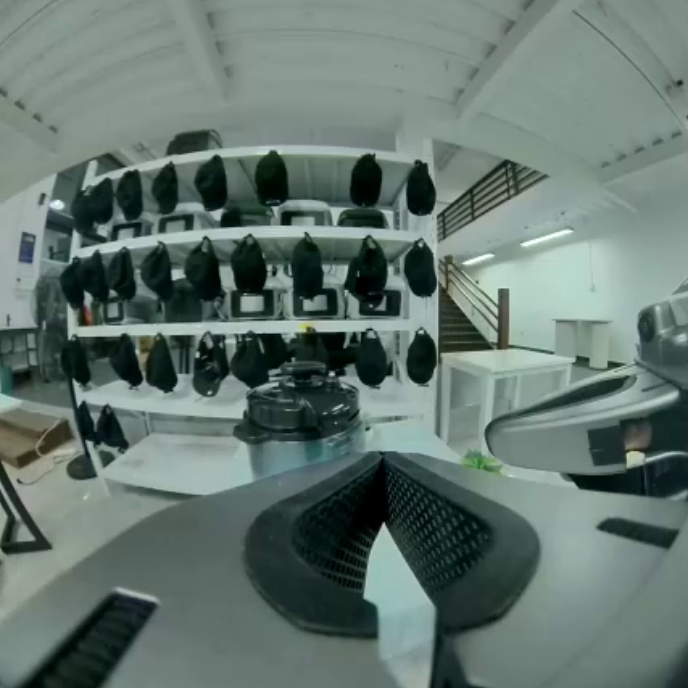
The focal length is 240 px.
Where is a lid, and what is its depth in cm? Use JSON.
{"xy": [308, 405], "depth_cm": 41.6}
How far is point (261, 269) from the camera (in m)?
0.950
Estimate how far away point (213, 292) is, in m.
0.942
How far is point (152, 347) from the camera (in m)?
0.863
